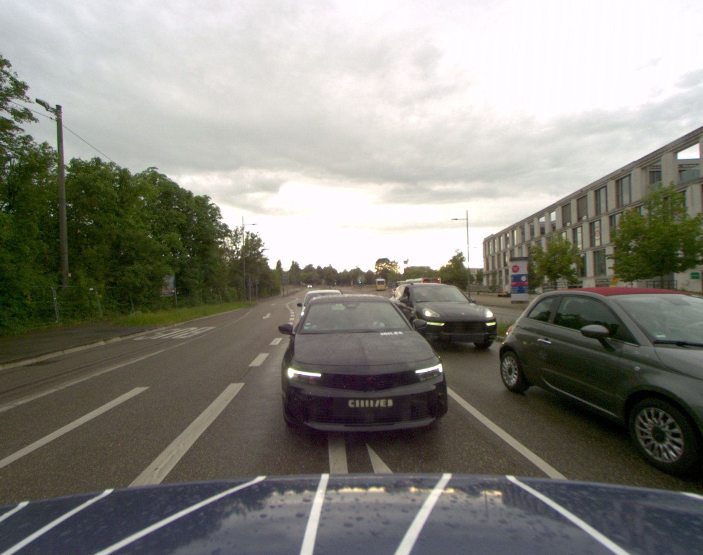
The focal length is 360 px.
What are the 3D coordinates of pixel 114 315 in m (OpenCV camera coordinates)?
(-14.49, 2.34, 20.79)

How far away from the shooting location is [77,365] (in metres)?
8.74

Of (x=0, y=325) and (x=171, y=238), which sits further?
(x=171, y=238)

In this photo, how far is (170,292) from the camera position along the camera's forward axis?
101ft

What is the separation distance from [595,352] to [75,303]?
22.6 metres

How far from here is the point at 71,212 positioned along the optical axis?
2068 cm

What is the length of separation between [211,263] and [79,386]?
3495cm

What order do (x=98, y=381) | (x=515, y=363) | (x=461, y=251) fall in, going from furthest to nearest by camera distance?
(x=461, y=251)
(x=98, y=381)
(x=515, y=363)

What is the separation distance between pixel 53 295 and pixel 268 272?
55.2 m

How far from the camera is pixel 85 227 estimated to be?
70.3 feet

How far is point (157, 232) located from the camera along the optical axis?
31.4m

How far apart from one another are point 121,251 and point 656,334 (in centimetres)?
2933

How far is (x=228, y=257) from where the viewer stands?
5410 centimetres

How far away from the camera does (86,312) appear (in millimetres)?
18853

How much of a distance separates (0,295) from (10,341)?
306cm

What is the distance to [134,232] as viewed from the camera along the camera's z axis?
2496 cm

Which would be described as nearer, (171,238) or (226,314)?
(226,314)

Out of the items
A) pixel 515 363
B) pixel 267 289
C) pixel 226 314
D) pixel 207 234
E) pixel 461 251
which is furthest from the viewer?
pixel 267 289

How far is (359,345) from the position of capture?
169 inches

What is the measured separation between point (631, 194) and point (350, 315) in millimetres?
51084

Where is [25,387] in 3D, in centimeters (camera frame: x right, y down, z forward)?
(-657, 221, 666)

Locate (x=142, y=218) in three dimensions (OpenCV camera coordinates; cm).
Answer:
(-1772, -491, 2931)

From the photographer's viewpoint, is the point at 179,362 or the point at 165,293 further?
the point at 165,293
